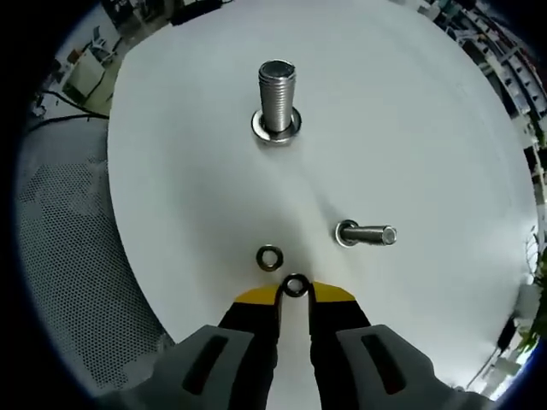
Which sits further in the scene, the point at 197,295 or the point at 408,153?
the point at 408,153

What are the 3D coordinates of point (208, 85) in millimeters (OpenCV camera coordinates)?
(-80, -126, 148)

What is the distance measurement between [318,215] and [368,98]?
0.445 feet

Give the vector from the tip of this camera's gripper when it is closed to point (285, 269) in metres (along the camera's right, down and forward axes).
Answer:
(-0.011, -0.008, -0.001)

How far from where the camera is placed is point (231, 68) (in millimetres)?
151

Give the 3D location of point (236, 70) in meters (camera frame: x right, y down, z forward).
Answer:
(-0.052, -0.146, 0.151)

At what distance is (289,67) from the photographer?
0.07 meters

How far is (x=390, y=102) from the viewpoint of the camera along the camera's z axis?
0.497 ft

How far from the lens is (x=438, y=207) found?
0.14m

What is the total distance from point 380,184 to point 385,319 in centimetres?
12.2

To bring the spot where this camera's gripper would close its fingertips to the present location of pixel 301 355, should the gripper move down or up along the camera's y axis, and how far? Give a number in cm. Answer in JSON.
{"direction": "down", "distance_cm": 7.6}

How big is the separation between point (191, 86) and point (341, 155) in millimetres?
174

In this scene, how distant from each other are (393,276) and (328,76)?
0.674 ft

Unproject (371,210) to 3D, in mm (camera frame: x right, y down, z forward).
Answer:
(70, 4, 135)

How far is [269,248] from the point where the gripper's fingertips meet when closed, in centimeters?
3.2

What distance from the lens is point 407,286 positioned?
12.6cm

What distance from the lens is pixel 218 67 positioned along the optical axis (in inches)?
5.99

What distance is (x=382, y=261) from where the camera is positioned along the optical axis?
0.13m

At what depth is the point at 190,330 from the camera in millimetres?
117

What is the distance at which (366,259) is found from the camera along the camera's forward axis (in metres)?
0.13

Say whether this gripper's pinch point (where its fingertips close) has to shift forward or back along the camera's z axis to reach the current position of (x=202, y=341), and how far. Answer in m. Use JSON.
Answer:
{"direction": "back", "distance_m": 0.079}

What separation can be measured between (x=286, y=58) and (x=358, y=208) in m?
0.18

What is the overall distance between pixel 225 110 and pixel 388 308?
23.3cm

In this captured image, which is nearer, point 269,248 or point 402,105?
point 269,248

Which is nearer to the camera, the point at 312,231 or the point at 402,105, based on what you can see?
the point at 312,231
